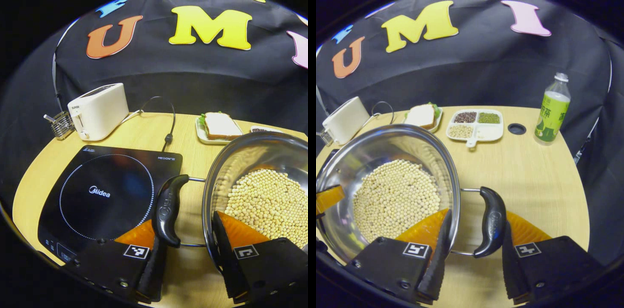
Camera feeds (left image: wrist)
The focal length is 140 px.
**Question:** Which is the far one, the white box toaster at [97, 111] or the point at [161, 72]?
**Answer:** point at [161, 72]

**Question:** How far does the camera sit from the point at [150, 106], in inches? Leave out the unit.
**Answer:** 23.6

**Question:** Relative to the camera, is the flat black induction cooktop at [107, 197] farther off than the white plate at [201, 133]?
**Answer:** No.

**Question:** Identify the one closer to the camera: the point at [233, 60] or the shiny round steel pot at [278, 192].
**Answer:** shiny round steel pot at [278, 192]

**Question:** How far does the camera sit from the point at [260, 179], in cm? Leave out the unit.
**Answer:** 17.1

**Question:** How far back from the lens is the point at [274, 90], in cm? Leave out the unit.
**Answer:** 35.9

